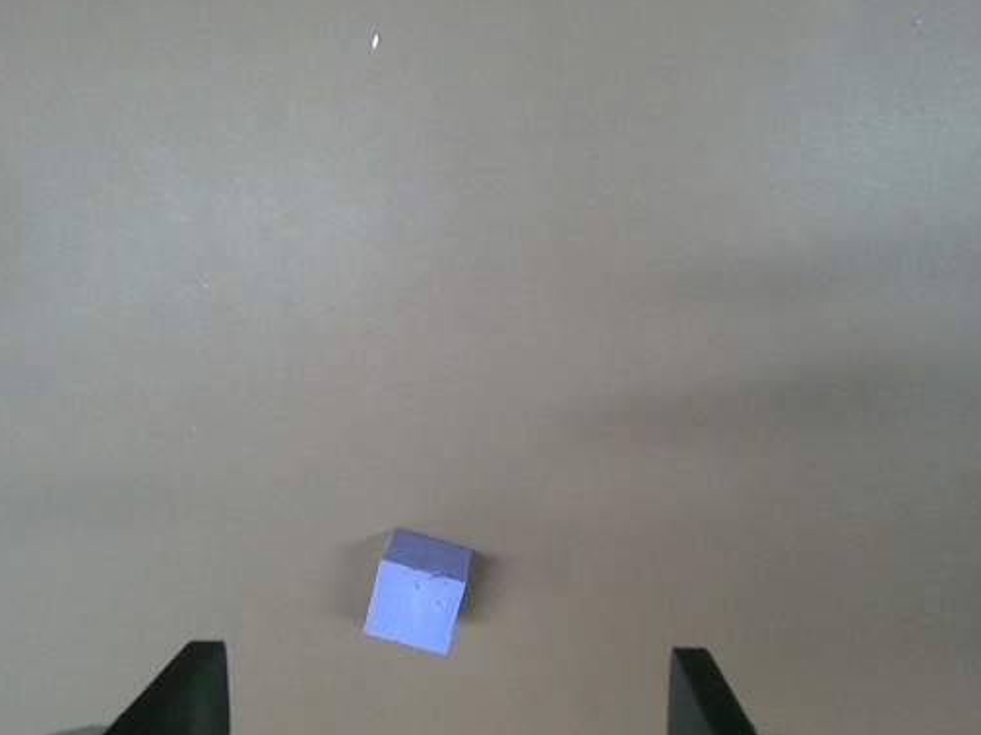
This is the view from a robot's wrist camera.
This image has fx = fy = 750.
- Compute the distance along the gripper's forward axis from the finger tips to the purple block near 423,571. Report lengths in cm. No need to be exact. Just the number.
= 35
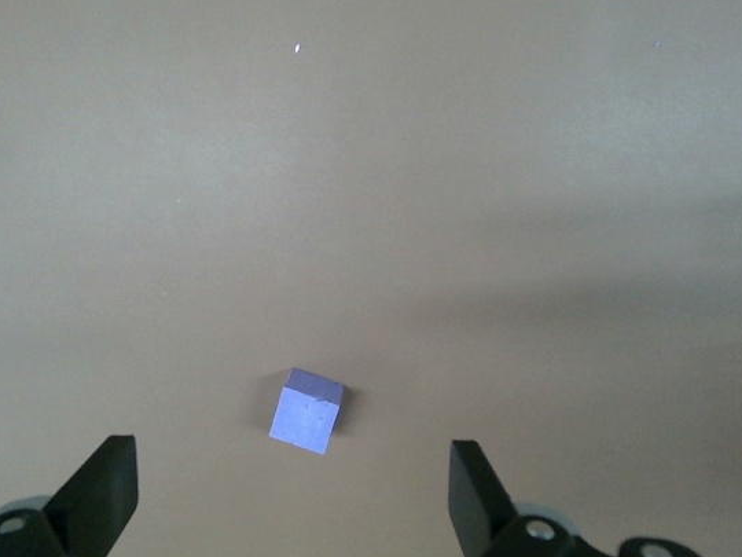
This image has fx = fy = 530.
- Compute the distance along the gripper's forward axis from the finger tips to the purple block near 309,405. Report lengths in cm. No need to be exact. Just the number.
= 38
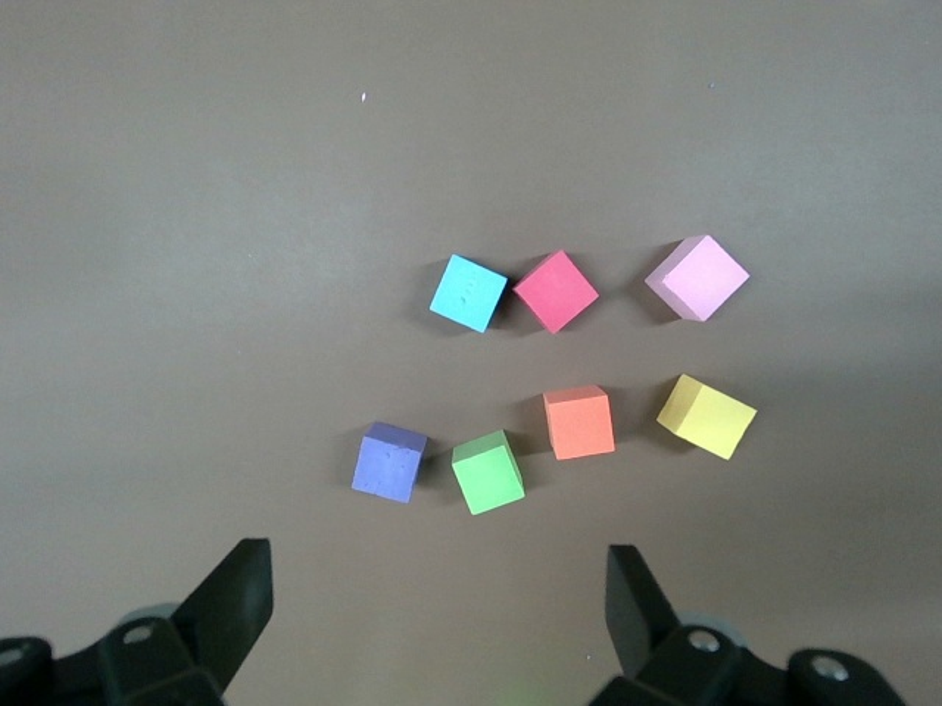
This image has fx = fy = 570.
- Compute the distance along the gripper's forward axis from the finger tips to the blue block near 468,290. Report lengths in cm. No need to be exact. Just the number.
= 41
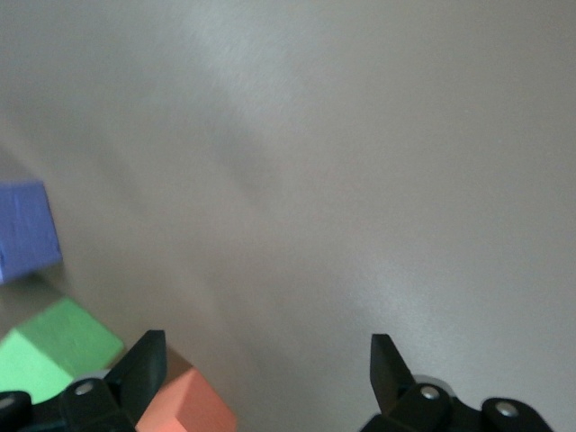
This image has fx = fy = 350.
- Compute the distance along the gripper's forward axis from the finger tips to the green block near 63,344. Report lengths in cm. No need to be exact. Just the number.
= 8
